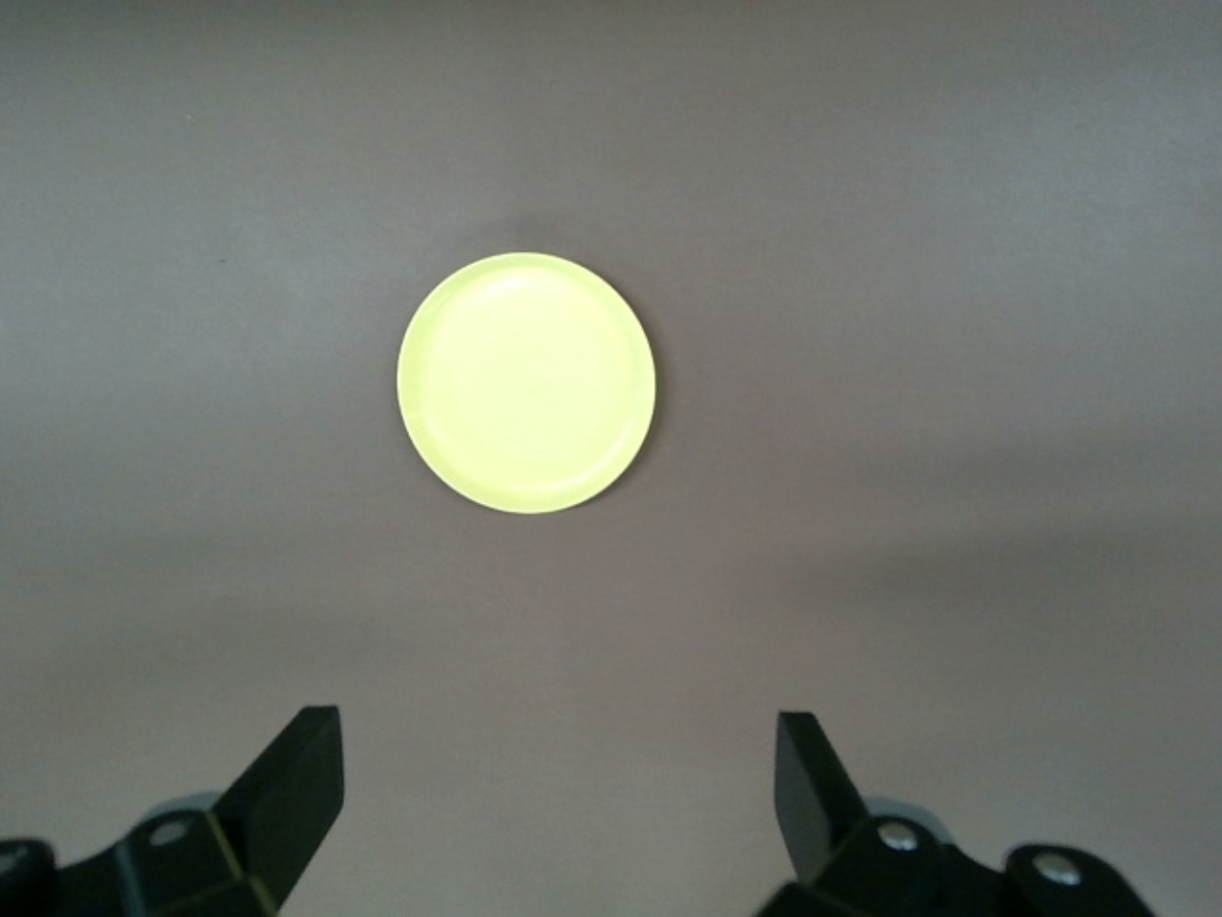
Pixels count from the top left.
Would the yellow plate at (527,386) make it through a 460 mm-wide passage? Return a boolean. true
Report the depth value at the yellow plate at (527,386). Tell me briefly. Along the camera's viewing axis, the yellow plate at (527,386) is 542 mm out.
